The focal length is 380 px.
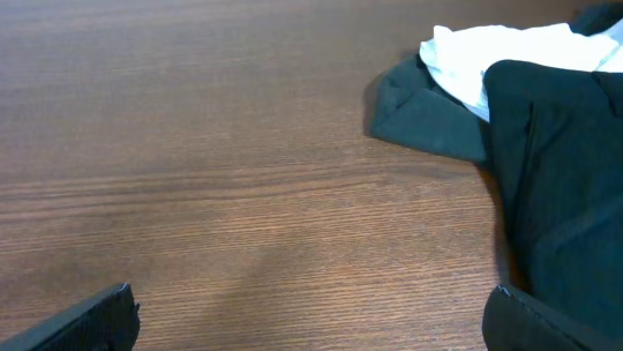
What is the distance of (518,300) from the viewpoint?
8.2 centimetres

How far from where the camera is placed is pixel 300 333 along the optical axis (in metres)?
0.210

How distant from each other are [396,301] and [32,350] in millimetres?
189

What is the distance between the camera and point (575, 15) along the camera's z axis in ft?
1.388

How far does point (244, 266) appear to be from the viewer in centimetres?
23.7

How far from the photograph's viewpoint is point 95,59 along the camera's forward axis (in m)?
0.396

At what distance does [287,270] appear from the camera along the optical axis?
0.234 metres

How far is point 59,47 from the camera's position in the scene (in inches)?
16.30

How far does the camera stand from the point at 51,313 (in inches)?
8.73

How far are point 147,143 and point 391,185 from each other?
0.201 m

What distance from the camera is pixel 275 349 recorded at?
205 mm

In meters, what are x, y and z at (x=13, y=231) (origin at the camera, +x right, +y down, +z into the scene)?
(-0.208, 0.039, 0.259)

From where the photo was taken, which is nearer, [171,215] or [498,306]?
[498,306]

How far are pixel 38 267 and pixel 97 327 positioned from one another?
21.0 centimetres

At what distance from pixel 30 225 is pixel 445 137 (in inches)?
12.25

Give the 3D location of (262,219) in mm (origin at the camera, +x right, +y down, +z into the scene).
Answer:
(-34, 30, 259)

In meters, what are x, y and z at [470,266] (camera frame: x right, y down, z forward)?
(0.098, 0.056, 0.232)

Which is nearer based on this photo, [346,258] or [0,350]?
[0,350]

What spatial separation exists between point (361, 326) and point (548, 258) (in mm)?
115

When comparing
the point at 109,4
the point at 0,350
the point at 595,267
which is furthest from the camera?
the point at 109,4

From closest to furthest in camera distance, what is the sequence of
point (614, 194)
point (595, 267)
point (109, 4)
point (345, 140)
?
point (595, 267) → point (614, 194) → point (345, 140) → point (109, 4)

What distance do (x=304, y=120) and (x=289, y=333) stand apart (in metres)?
0.174

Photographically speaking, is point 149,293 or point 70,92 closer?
point 149,293
